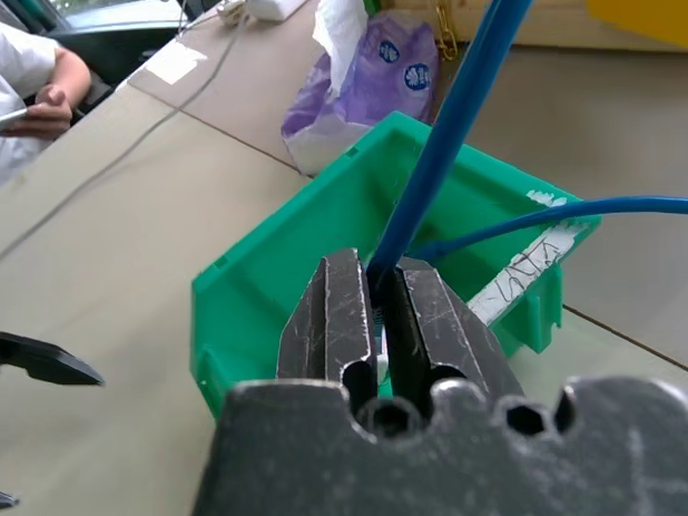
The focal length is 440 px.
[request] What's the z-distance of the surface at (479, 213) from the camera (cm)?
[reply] about 20.4 cm
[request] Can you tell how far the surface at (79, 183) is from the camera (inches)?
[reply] about 20.2 in
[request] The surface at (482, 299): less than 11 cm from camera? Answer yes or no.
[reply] no
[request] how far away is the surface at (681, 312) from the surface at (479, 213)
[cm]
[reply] about 9.7 cm
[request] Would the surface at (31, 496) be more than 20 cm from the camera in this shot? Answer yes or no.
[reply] yes
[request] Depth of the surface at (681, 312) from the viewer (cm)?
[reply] about 19.2 cm
